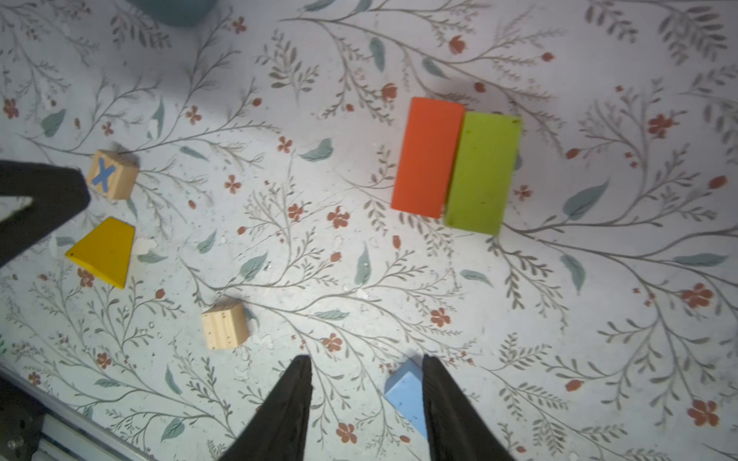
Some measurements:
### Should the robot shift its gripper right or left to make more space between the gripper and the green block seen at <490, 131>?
Left

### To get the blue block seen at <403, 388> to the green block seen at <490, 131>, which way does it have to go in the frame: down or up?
Up

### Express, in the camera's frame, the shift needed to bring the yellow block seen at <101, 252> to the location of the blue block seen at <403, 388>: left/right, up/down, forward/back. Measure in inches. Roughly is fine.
Right by 10 inches; down by 4 inches; back by 1 inch

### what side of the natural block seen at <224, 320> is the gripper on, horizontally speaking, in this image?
Right

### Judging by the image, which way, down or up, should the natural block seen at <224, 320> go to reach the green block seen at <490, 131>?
Up

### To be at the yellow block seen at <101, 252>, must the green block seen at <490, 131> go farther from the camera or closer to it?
Farther

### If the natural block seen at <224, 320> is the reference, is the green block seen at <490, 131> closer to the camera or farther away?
Closer

